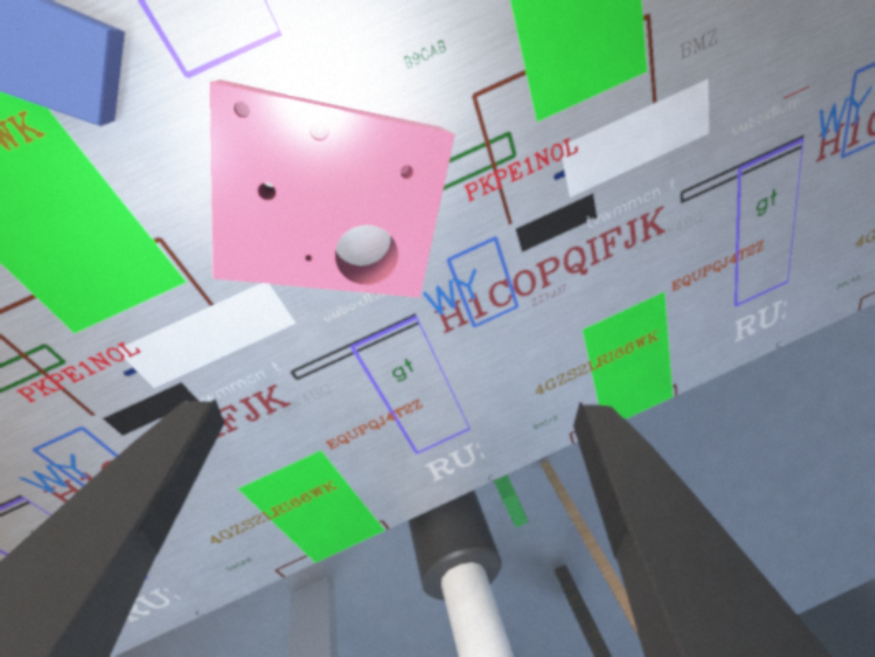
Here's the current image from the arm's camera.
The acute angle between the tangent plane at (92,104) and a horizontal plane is 1°.
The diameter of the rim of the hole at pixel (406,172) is 7 millimetres.
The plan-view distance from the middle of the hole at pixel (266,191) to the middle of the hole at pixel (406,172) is 74 millimetres.
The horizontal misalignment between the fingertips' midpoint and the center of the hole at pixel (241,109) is 74 millimetres.
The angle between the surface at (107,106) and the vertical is 1°.
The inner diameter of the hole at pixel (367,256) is 37 millimetres.
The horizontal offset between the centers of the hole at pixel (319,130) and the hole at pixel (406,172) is 49 millimetres.
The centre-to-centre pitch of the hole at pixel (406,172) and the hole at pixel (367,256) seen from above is 53 millimetres.
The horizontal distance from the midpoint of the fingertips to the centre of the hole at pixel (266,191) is 46 millimetres.
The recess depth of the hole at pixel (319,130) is 6 millimetres.
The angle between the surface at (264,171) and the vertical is 90°.
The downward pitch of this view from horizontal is 56°.
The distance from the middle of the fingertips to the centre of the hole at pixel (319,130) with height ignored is 50 millimetres.
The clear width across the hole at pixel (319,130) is 10 millimetres.
